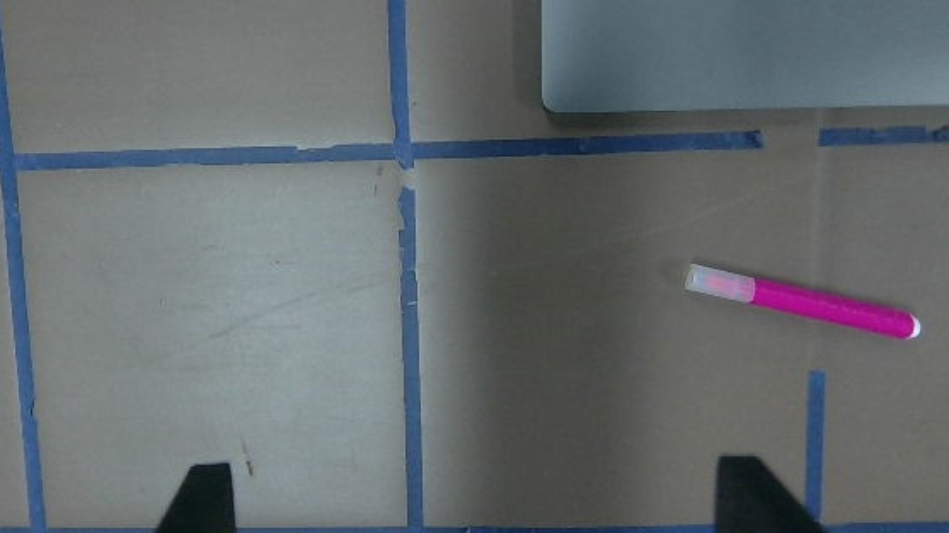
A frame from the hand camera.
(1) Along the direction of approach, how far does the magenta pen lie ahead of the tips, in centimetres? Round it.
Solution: 29 cm
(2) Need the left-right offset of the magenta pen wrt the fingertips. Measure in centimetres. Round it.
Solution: 22 cm right
